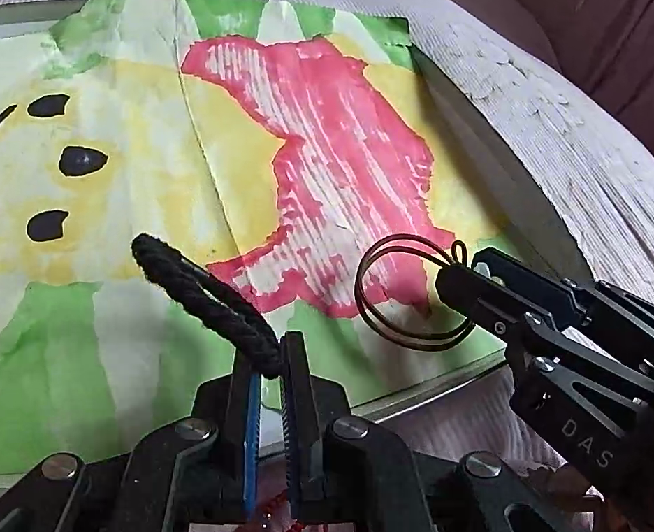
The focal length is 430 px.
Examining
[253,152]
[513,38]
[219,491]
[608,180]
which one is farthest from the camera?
[513,38]

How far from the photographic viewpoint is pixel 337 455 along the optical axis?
0.246 ft

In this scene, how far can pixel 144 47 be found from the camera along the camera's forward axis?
0.703 ft

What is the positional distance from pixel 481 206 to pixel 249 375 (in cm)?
21.1

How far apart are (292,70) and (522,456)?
254 millimetres

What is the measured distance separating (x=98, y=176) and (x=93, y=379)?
9.3 cm

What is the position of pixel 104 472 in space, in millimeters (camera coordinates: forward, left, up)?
(64, 39, -39)

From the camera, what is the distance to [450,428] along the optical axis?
16.2 cm

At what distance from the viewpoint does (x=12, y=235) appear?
136mm

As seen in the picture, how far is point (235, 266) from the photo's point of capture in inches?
6.71

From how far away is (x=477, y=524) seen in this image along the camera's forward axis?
0.188 ft

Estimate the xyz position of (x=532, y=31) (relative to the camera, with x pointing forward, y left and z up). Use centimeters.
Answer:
(93.6, -57.5, 60.7)

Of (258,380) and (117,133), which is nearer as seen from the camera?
(258,380)

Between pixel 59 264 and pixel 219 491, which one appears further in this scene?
pixel 59 264

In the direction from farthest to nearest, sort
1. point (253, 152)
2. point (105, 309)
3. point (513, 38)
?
point (513, 38) → point (253, 152) → point (105, 309)

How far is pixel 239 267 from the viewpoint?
0.17 m

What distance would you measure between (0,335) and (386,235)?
0.18m

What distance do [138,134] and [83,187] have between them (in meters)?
0.04

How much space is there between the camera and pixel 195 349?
0.14 m

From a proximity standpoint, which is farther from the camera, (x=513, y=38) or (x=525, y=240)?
(x=513, y=38)

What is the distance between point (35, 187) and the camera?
0.15m

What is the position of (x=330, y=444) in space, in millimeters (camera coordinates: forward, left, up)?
(76, -1, -33)

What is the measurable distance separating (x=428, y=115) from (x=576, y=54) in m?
0.92
